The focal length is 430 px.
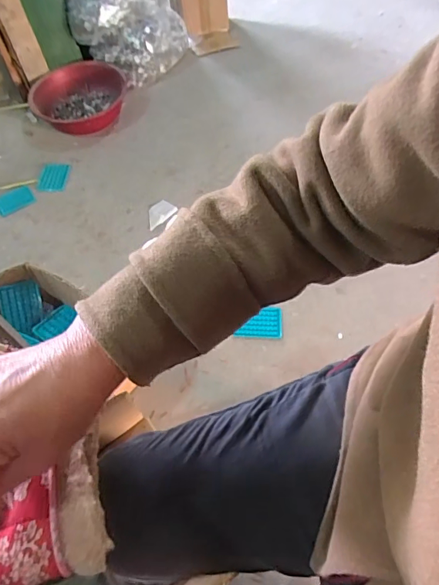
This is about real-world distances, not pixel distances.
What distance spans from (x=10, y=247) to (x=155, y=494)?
1183 mm

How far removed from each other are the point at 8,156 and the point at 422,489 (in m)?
1.702

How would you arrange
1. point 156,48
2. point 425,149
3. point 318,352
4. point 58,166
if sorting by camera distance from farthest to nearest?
point 156,48 > point 58,166 > point 318,352 > point 425,149

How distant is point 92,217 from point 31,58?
68.3 cm

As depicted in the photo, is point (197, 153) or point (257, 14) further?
point (257, 14)

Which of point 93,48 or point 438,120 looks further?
point 93,48

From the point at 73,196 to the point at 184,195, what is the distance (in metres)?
0.378

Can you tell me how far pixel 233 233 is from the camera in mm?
296

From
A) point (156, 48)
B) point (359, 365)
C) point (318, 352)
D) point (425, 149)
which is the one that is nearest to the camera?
point (425, 149)

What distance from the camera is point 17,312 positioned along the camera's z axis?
3.102ft

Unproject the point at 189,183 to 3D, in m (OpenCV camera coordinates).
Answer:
(-0.105, -0.377, 1.500)

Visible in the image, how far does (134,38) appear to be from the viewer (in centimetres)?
161.6

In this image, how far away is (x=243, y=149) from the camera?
160.9cm

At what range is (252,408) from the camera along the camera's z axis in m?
0.407

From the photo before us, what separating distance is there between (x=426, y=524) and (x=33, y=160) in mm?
1639

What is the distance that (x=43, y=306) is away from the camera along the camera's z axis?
38.57 inches

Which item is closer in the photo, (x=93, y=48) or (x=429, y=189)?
(x=429, y=189)

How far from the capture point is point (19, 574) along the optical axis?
0.855ft

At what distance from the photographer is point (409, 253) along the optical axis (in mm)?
288

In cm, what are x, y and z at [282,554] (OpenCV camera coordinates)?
(5.3, 22.1, 36.4)

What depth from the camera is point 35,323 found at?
3.197 feet

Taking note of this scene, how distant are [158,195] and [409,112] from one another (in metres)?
1.309

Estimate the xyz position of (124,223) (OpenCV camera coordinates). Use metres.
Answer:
(-0.309, -0.226, 1.409)
